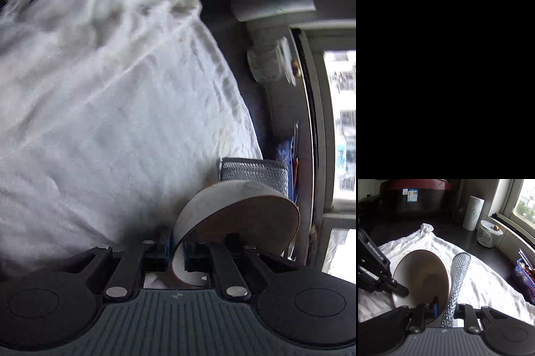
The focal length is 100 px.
Compute the depth of point x=379, y=209 in camera coordinates.
A) 9.7 in B) 15.3 in C) 6.1 in D) 24.4 in
B
Compute the depth of the dark counter near x=444, y=224 in camera coordinates.
A) 18.7 in B) 8.6 in C) 87.1 in D) 40.3 in
A
Compute the depth of point x=386, y=261 in camera coordinates.
A) 9.8 in B) 4.7 in
B
Compute the depth of the large dark red cooker near x=417, y=196 in camera coordinates.
A) 13.9 in B) 2.9 in C) 4.9 in D) 8.2 in
A
Compute the depth of point x=434, y=227 in camera coordinates.
A) 16.7 in B) 34.9 in C) 50.5 in D) 24.1 in
A
Compute the depth of point x=374, y=300 in camera coordinates.
A) 6.3 in B) 13.2 in
A
